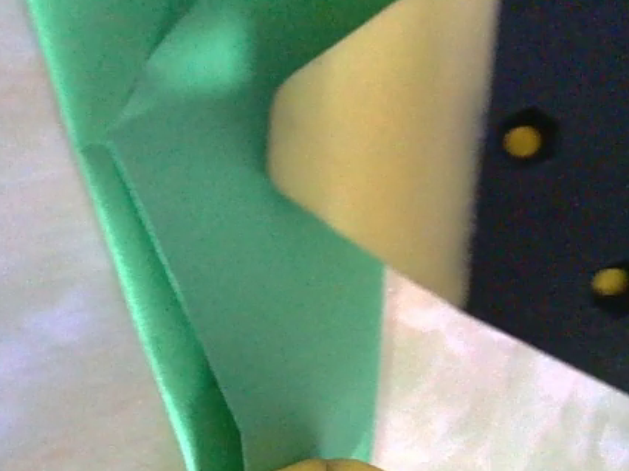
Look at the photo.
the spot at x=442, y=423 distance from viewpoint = 11.9 centimeters
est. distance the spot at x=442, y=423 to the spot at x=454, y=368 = 1.2 centimeters
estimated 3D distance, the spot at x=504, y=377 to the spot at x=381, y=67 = 9.1 centimeters
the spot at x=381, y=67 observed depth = 6.6 centimeters
